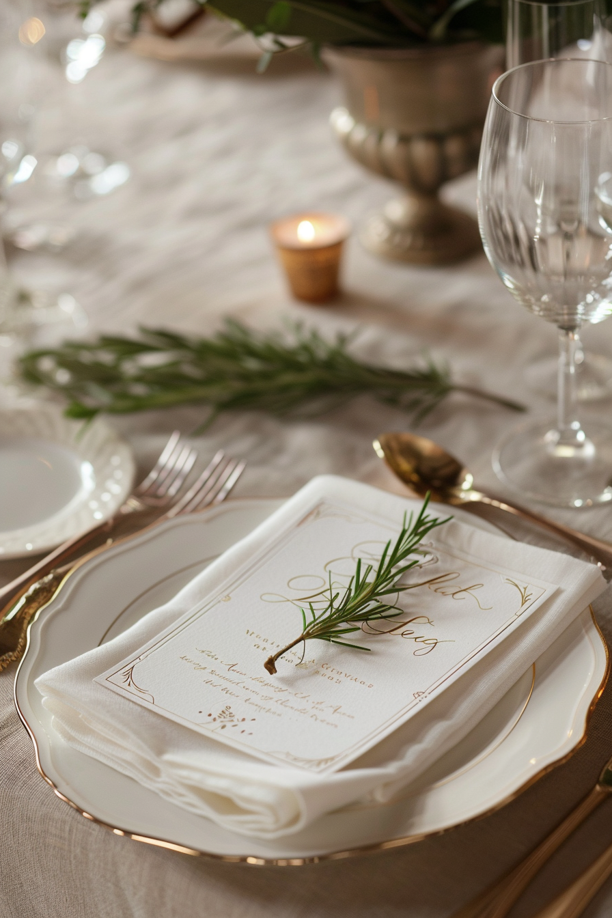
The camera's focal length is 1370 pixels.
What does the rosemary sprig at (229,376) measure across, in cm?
5.0
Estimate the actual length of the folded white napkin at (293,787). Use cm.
21.9
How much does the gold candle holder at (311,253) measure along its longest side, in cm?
5.7
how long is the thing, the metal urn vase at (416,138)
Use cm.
13.2
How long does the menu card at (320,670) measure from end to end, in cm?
19.3
